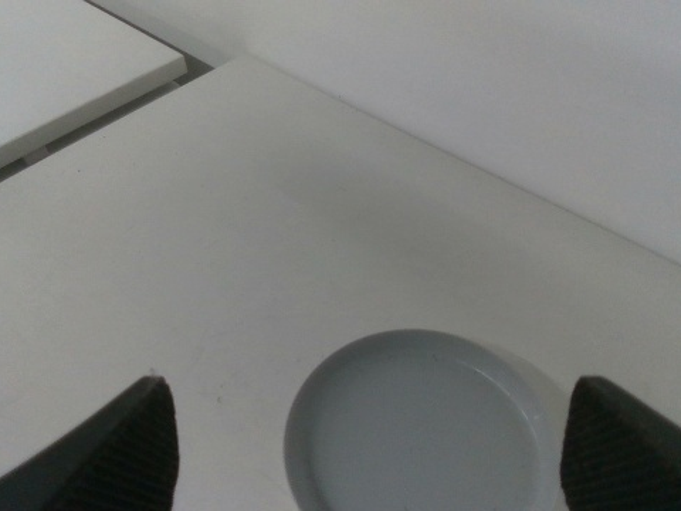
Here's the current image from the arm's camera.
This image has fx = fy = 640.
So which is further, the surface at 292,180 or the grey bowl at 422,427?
The surface at 292,180
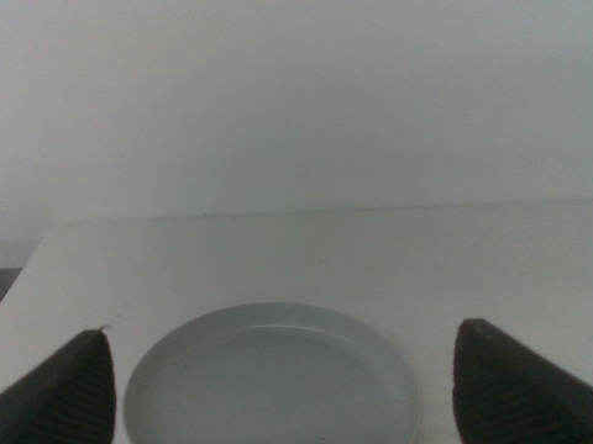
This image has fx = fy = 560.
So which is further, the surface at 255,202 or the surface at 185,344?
The surface at 255,202
